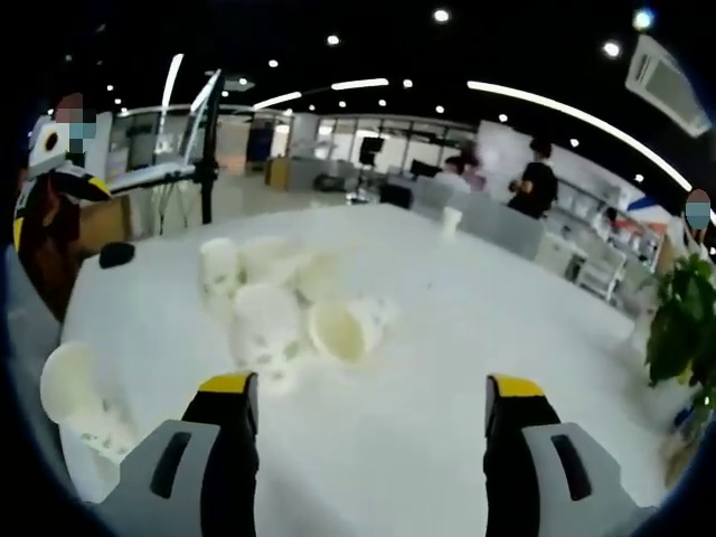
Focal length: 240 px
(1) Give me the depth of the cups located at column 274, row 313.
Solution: about 6.8 in
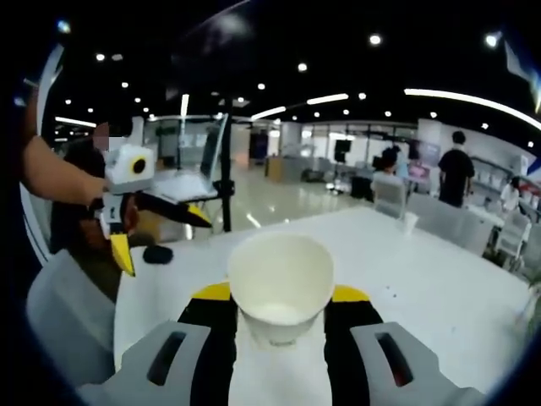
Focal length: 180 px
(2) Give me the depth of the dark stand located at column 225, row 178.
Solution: about 28.0 in
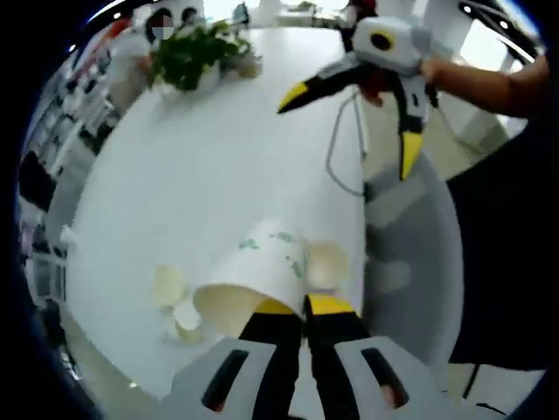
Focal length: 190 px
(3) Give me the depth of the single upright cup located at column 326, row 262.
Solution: about 10.2 in
